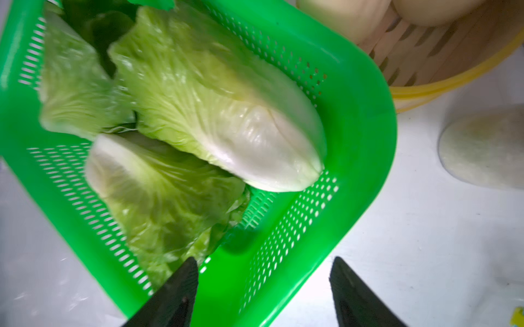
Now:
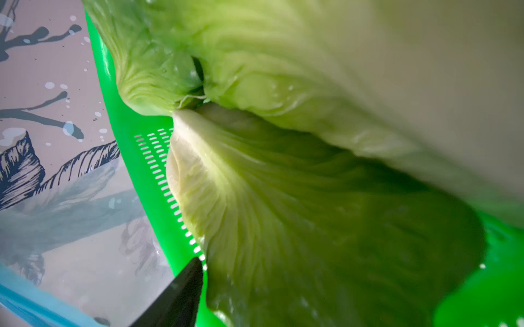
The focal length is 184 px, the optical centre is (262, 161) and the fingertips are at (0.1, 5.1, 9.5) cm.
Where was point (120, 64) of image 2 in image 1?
[61, 96]
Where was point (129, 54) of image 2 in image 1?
[78, 94]
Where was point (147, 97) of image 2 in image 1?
[72, 120]
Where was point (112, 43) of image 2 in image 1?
[64, 85]
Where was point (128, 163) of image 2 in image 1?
[18, 170]
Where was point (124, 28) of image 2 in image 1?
[87, 85]
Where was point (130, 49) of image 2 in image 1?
[83, 93]
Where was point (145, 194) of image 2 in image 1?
[40, 195]
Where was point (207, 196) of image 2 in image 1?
[129, 188]
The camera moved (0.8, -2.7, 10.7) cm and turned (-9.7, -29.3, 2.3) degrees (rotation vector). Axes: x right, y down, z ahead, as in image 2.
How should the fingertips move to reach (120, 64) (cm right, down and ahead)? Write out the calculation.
In image 1: (61, 96)
Lens distortion: small
Corrected for the turn = (61, 96) rotated by (9.7, 29.3, -2.3) degrees = (194, 89)
Disparity in x = 194 - 120 = 74 px
Pixels from centre = 194 - 262 = -68 px
Depth = (focal length · move right - pixels from centre · move ahead) / disparity = (184 · 0.8 - (-68) · 10.7) / 74 = (147.2 - (-727.6)) / 74 = 874.8 / 74 = 11.8 cm
Right of the camera ≈ -9.2 cm
Down from the camera ≈ -5.8 cm
Offset = (right, down, depth) - fingertips = (-9.2, -5.8, 11.8) - (0.1, 5.1, 9.5) = (-9.3, -10.9, 2.3) cm
Would closing now pinch that exact spot? no
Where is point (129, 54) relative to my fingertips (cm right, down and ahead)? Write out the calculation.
In image 1: (78, 94)
Lens distortion: small
Corrected for the turn = (78, 94) rotated by (9.7, 29.3, -2.3) degrees = (203, 85)
Disparity in x = 203 - 129 = 74 px
Pixels from centre = 203 - 262 = -59 px
Depth = (focal length · move right - pixels from centre · move ahead) / disparity = (184 · 0.8 - (-59) · 10.7) / 74 = (147.2 - (-631.3)) / 74 = 778.5 / 74 = 10.5 cm
Right of the camera ≈ -7.6 cm
Down from the camera ≈ -5.8 cm
Offset = (right, down, depth) - fingertips = (-7.6, -5.8, 10.5) - (0.1, 5.1, 9.5) = (-7.7, -10.9, 1.0) cm
Would closing now pinch that exact spot? no
